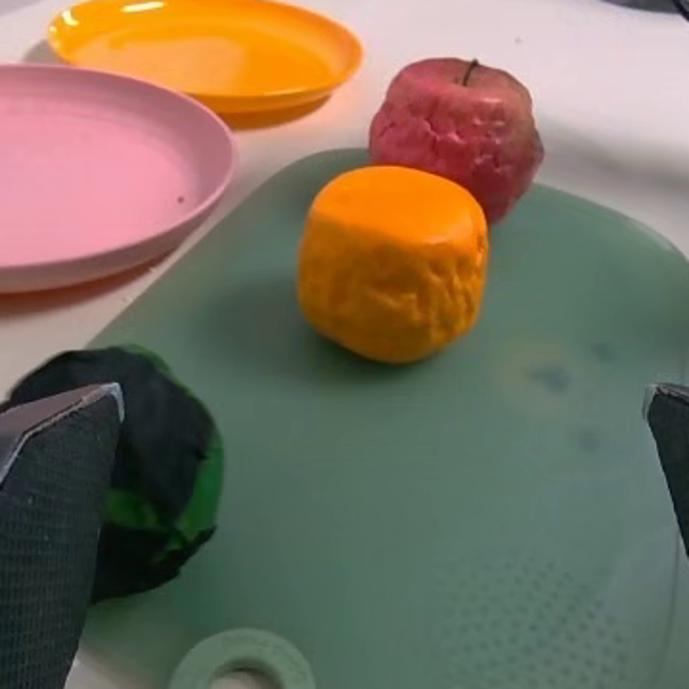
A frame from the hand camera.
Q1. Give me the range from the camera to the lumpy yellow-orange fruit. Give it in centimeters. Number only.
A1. 24.0

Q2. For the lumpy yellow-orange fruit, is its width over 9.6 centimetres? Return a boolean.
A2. False

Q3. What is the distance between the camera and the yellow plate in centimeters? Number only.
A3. 50.0

